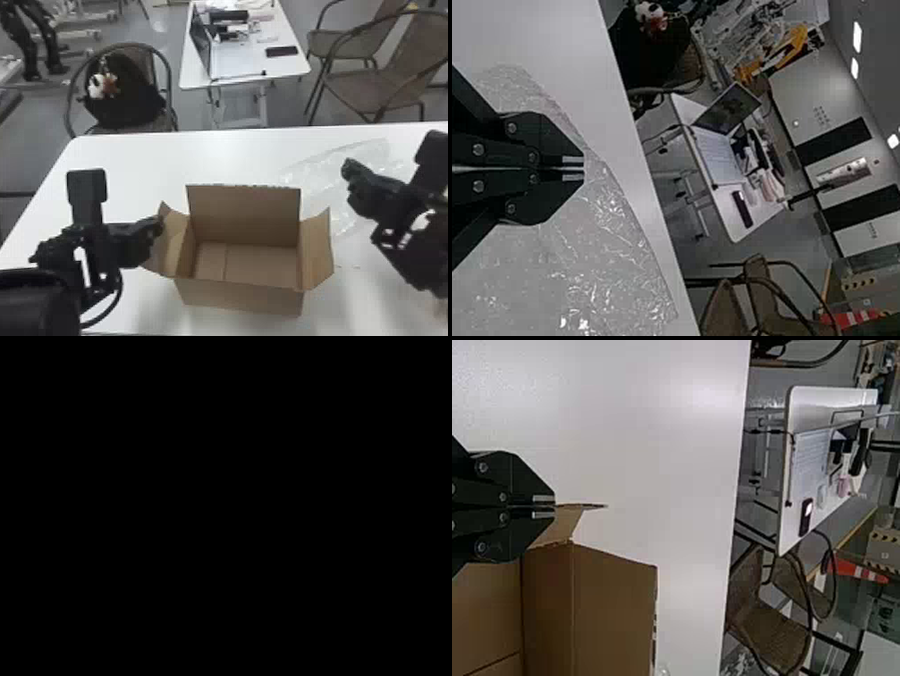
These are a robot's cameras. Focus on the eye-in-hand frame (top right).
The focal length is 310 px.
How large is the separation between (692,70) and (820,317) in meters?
4.074

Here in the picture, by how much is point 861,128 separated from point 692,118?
9157mm

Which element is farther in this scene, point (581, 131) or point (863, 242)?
point (863, 242)

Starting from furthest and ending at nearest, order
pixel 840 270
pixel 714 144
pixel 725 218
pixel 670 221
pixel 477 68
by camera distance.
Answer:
pixel 840 270 → pixel 670 221 → pixel 714 144 → pixel 725 218 → pixel 477 68

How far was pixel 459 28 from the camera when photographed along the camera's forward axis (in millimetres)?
376

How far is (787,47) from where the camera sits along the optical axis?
5.805 m

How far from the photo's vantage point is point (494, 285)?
0.949ft

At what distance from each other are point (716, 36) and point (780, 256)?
3500 mm

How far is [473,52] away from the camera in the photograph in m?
0.376

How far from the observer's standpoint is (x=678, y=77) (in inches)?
60.03

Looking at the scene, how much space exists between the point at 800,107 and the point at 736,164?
8.871m

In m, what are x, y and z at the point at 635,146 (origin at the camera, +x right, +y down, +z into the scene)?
(-0.072, -0.040, 0.570)

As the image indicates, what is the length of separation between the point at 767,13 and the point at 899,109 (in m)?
4.108

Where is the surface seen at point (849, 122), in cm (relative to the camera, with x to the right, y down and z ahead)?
(519.9, -137.3, 863.6)

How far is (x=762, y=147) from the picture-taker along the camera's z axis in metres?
1.460

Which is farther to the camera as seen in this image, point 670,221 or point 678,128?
point 670,221

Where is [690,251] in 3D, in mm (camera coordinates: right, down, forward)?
(108, 585, 2137)

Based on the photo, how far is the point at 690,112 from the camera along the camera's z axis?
1.204 meters

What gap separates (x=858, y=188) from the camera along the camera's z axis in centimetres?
859.7

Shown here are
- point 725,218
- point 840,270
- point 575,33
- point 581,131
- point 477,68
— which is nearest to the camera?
point 477,68

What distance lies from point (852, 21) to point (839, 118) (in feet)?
10.917

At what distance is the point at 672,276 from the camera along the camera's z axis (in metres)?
0.495

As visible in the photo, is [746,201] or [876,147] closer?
[746,201]
